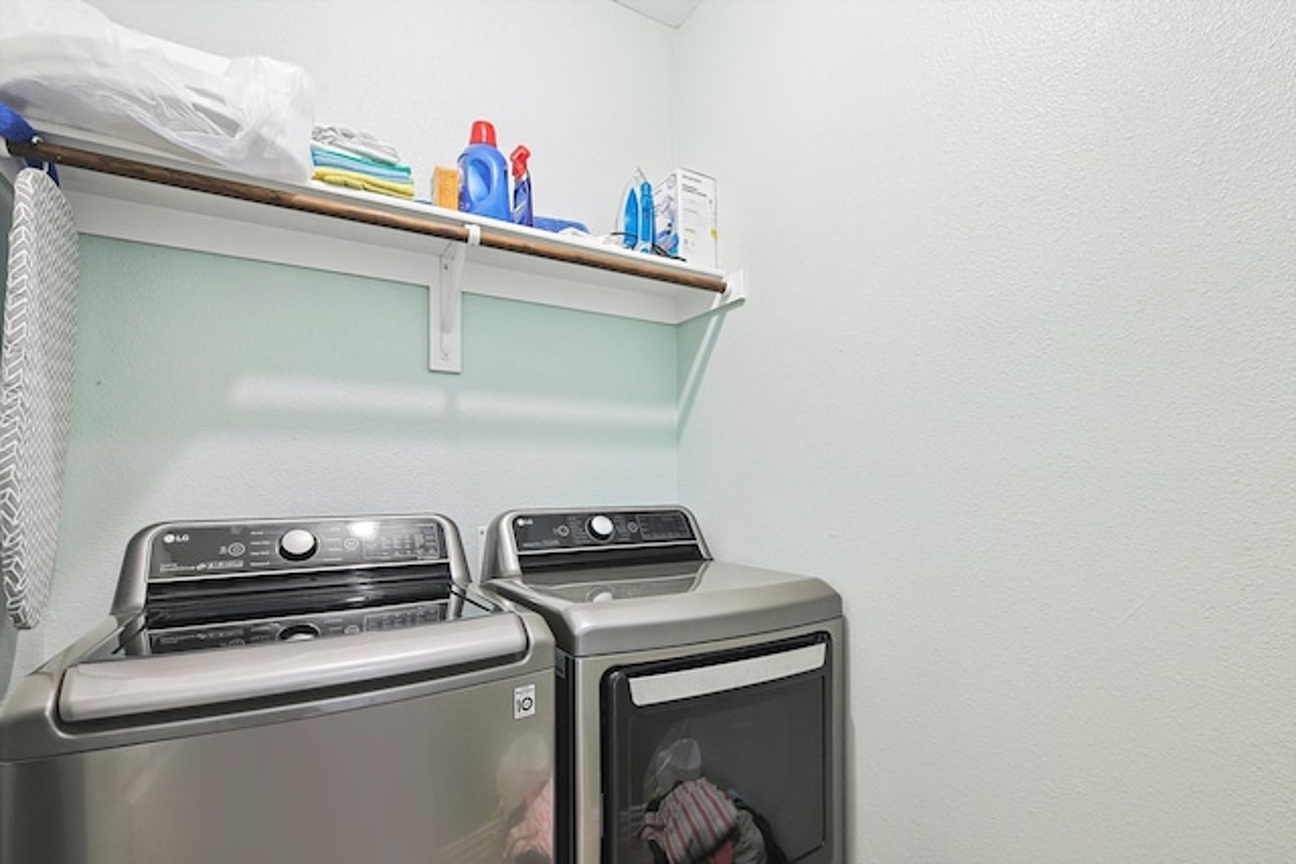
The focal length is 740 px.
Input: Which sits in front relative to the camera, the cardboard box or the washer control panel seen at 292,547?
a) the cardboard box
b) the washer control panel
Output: b)
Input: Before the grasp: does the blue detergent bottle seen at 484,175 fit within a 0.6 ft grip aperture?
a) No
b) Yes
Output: b)
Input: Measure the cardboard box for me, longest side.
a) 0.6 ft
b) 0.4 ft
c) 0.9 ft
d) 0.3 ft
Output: c)
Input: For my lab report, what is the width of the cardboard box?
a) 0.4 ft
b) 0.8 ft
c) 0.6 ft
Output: c)
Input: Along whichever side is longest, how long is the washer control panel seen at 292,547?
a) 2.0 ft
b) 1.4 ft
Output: a)
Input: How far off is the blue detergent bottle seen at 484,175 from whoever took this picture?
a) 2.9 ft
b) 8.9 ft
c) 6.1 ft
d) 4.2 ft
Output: c)
